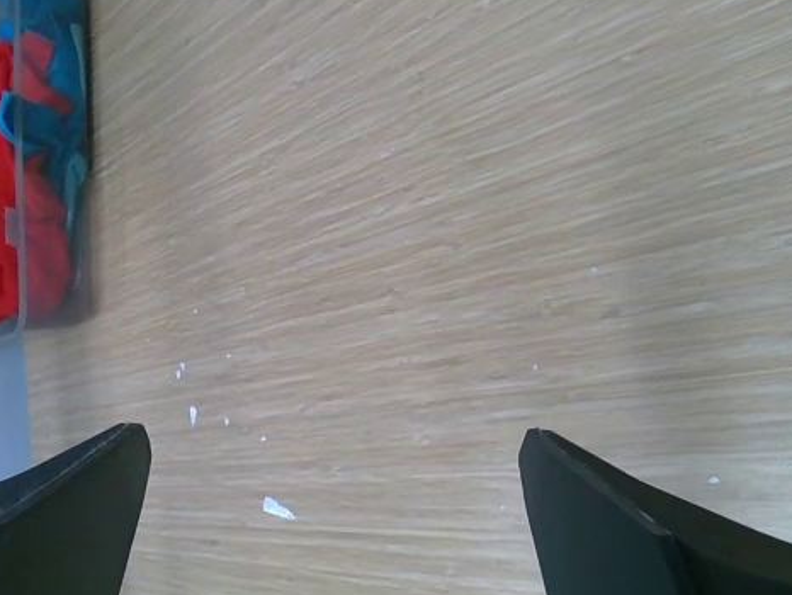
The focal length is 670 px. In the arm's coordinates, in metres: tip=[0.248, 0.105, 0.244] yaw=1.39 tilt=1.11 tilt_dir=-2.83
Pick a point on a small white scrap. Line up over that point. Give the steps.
Small white scrap: at (274, 507)
Where the gripper would land: (672, 410)
Error right in the image ≈ -0.286 m
Error up in the image ≈ -0.084 m
Image right, in the arm's axes = (cos(yaw), sin(yaw)) = (cos(1.39), sin(1.39)) = (0.180, 0.984)
Image up, in the arm's axes = (-sin(yaw), cos(yaw)) = (-0.984, 0.180)
Move = error right × image right + error up × image up = -0.286 × (0.180, 0.984) + (-0.084) × (-0.984, 0.180) = (0.031, -0.297) m
Target = tip + move = (0.248, 0.105) + (0.031, -0.297) = (0.279, -0.192) m
Length of the move = √(0.031² + (-0.297)²) = 0.299 m
Lined up already (within 0.02 m)? 0.299 ≥ 0.02, so no
